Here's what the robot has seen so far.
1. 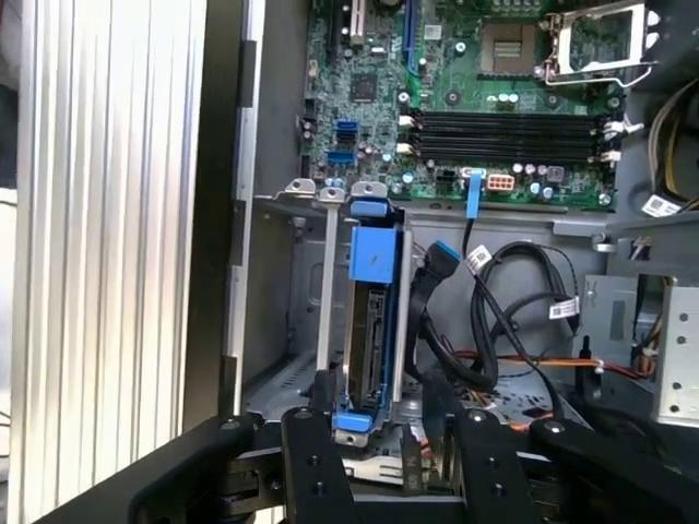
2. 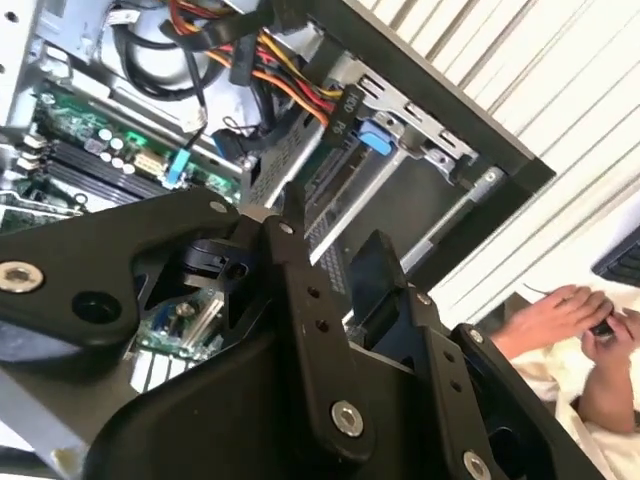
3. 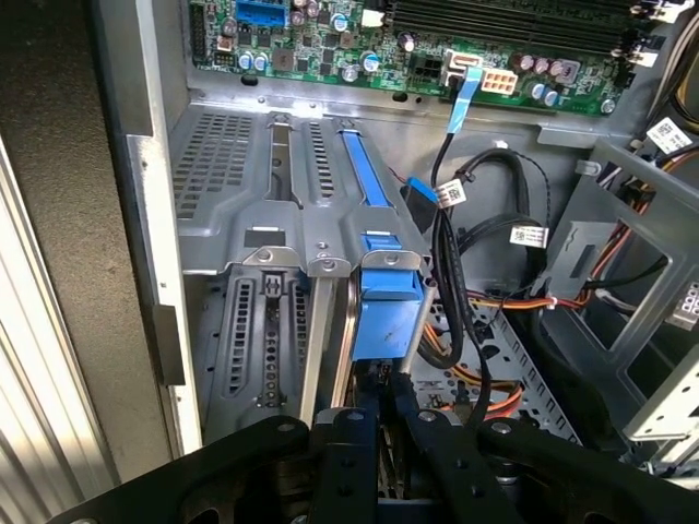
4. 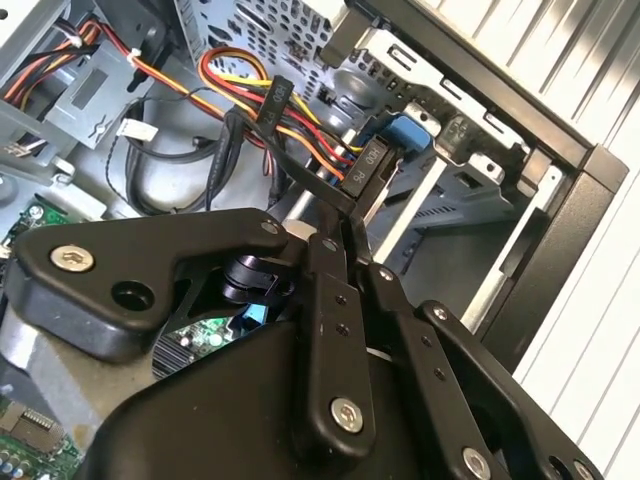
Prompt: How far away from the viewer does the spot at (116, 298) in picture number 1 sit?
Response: The spot at (116, 298) in picture number 1 has a depth from the camera of 409 mm.

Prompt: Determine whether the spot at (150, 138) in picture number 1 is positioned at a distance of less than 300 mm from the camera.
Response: no

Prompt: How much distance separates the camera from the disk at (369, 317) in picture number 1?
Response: Measured from the camera, the disk at (369, 317) in picture number 1 is 217 mm away.

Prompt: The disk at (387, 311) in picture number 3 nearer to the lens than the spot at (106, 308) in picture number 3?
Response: no

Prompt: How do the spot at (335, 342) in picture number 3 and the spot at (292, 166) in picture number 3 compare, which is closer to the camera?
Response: Of the two, the spot at (335, 342) in picture number 3 and the spot at (292, 166) in picture number 3, the one nearest the camera is the spot at (335, 342) in picture number 3.

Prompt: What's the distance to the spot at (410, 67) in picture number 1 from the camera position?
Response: Measured from the camera, the spot at (410, 67) in picture number 1 is 328 mm away.

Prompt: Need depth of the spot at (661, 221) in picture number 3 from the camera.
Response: The picture puts the spot at (661, 221) in picture number 3 at a depth of 229 mm.

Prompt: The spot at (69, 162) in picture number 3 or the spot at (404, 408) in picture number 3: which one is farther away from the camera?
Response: Of the two, the spot at (69, 162) in picture number 3 and the spot at (404, 408) in picture number 3, the farther is the spot at (404, 408) in picture number 3.

